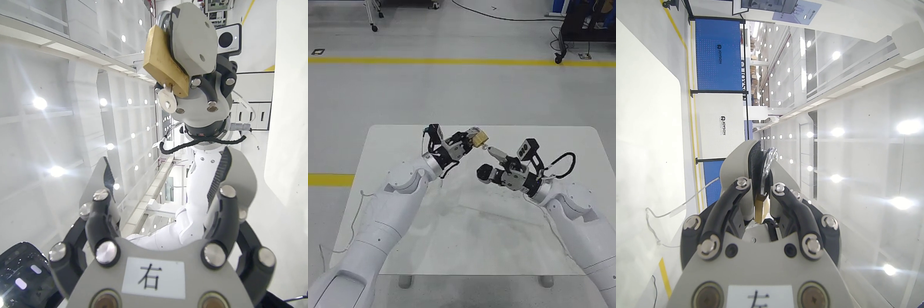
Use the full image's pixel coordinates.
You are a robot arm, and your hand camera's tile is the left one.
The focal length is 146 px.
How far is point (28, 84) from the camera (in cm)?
241.9
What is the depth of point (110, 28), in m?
4.074
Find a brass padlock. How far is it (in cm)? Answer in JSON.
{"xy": [163, 60], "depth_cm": 10.6}
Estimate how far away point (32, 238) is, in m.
2.579
